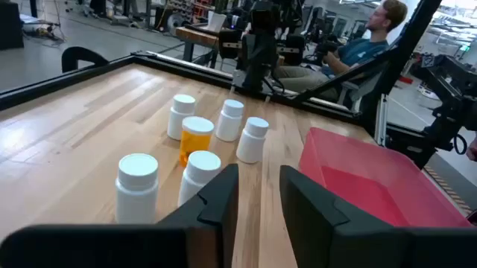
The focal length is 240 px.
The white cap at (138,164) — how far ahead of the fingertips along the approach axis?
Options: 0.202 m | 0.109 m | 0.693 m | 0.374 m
0.109 m
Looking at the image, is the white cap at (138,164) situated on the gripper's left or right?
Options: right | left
left
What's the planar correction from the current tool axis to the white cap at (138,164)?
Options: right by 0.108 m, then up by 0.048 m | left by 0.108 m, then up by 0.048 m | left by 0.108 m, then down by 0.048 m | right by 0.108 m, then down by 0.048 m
left by 0.108 m, then down by 0.048 m
